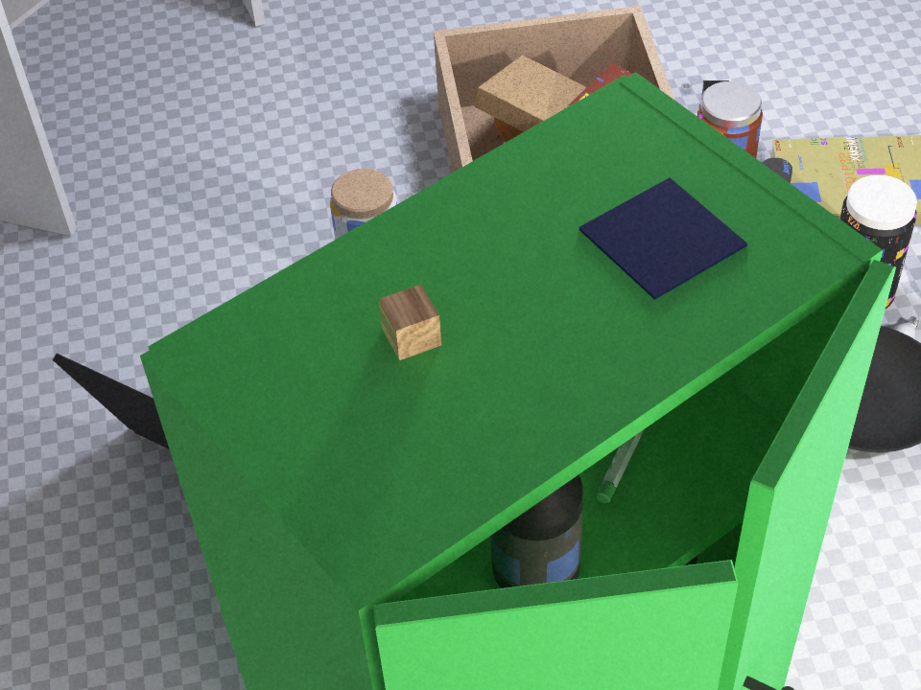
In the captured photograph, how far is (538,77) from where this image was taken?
1.813m

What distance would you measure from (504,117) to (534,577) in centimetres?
91.6

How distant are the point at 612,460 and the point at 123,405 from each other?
61.0cm

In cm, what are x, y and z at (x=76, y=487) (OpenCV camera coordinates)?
(-40.3, 14.9, 157.3)

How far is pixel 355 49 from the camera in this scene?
2.021m

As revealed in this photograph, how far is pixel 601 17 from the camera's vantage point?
1855 millimetres

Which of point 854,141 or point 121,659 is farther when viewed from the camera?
point 854,141

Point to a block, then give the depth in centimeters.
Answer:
(410, 322), 85.6 centimeters

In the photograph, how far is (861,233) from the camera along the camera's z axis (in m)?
1.587

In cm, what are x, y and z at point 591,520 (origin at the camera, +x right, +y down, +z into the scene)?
(9.0, 12.1, 103.2)

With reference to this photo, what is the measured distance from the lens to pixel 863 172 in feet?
5.910

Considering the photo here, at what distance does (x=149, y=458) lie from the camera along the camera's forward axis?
1.594 metres

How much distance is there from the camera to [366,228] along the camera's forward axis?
943 mm

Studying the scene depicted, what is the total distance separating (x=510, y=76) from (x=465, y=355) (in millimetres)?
990

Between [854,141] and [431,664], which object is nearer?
[431,664]

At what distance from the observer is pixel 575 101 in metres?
1.751

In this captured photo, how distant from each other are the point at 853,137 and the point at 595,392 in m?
1.106

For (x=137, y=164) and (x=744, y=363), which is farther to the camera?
(x=137, y=164)
